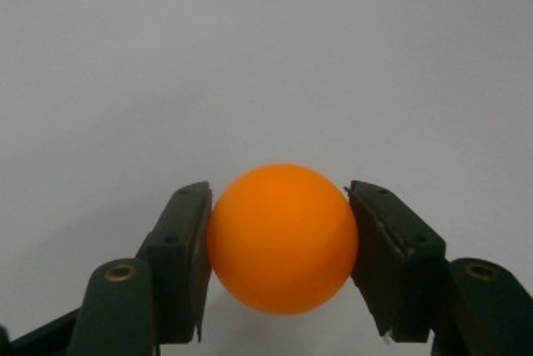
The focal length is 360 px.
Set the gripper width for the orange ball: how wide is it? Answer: A gripper closing on the orange ball needs an opening of about 3.5cm.
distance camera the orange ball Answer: From the lens, the orange ball is about 7.3cm away.
